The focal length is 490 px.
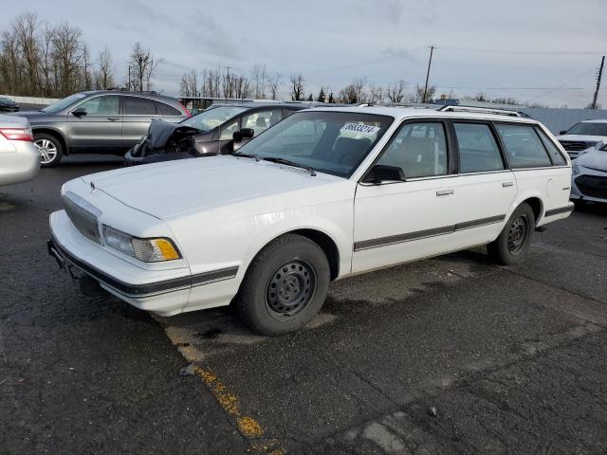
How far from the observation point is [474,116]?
4.81 m

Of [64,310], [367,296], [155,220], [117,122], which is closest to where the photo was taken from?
[155,220]

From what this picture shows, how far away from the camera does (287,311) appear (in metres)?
3.41

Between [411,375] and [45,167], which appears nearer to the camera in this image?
[411,375]

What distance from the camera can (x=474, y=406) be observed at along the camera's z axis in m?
2.77

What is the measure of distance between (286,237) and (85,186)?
1570 mm

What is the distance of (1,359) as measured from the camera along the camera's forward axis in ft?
9.56

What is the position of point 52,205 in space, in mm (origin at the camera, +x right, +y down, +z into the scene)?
(-3571, -317, 6965)

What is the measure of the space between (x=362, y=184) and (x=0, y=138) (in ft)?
16.7

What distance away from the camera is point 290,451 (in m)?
2.32

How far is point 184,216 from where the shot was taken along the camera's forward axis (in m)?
2.83

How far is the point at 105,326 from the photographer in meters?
3.38

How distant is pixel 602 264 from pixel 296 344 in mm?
4237

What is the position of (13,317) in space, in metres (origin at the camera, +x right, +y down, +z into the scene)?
(-2.03, 0.63, 3.43)

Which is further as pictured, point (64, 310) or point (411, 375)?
point (64, 310)

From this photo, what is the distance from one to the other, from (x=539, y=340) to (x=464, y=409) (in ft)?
4.09

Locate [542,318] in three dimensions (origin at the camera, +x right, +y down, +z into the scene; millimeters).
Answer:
(1971, 753, 4027)

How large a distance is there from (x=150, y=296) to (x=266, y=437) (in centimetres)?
99

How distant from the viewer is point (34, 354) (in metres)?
2.99

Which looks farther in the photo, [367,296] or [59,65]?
[59,65]

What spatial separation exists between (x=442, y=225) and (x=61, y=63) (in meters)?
64.3

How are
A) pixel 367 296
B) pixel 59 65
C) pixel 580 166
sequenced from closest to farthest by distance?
pixel 367 296
pixel 580 166
pixel 59 65

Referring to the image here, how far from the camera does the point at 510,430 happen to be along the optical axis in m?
2.57
